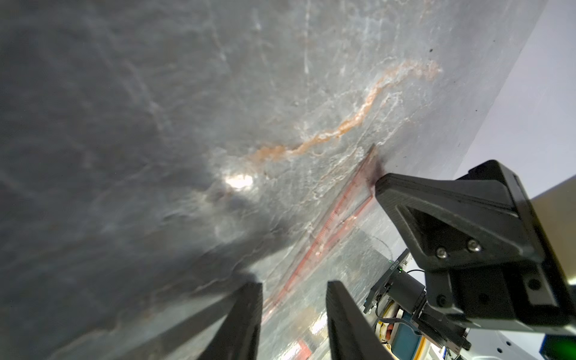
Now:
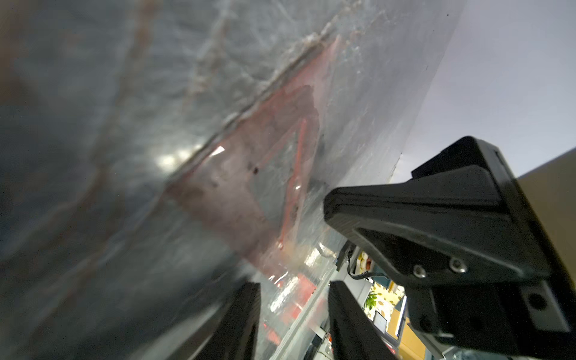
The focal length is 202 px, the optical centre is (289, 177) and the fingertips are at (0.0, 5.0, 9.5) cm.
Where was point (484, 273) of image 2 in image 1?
[493, 251]
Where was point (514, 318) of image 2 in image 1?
[514, 297]
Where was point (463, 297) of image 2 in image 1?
[475, 279]
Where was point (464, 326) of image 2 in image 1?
[473, 301]
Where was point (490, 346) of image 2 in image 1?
[493, 316]
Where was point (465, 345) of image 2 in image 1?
[473, 315]
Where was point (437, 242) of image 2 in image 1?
[460, 221]
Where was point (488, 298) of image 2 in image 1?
[495, 280]
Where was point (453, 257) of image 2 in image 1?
[471, 239]
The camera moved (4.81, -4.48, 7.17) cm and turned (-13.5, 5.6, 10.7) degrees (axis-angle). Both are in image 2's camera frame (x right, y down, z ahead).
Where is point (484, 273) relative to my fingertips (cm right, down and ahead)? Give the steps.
Match in image 1: (493, 251)
Lens distortion: small
Without the rotation = (493, 251) rotated by (13.5, -5.6, -10.7) degrees = (456, 165)
Disparity in y = 165 - 273 = -108 px
Pixels from centre = 165 - 177 = -12 px
Depth = (focal length * move down - pixels from centre * move ahead) / disparity = (202 * (-4.48) - (-12) * 7.17) / (-108) = (-904.96 - (-86.04)) / (-108) = -818.92 / (-108) = 7.6 cm
Right of the camera ≈ 7.3 cm
Down from the camera ≈ 3.4 cm
Offset = (right, down, depth) - fingertips = (7.3, 3.4, 7.6) - (0.0, 5.0, 9.5) = (7.3, -1.6, -1.9) cm
Would the fingertips close on that exact spot? no
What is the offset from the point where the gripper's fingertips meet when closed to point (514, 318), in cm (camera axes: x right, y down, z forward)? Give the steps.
Match in image 1: (514, 297)
Lens distortion: small
Without the rotation = (514, 297) rotated by (13.5, -5.6, -10.7) degrees = (471, 199)
Disparity in y = 199 - 318 = -119 px
Pixels from centre = 199 - 177 = 22 px
Depth = (focal length * move down - pixels from centre * move ahead) / disparity = (202 * (-4.48) - 22 * 7.17) / (-119) = (-904.96 - 157.74) / (-119) = -1062.7 / (-119) = 8.9 cm
Right of the camera ≈ 10.0 cm
Down from the camera ≈ 5.8 cm
Offset = (right, down, depth) - fingertips = (10.0, 5.8, 8.9) - (0.0, 5.0, 9.5) = (10.0, 0.8, -0.6) cm
Would the fingertips close on that exact spot? no
